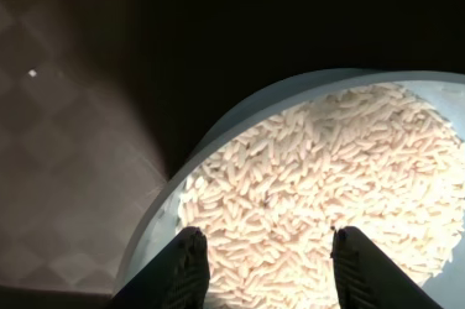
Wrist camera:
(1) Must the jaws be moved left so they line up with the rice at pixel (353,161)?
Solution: nope
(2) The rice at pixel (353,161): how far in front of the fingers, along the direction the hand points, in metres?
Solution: 0.028 metres
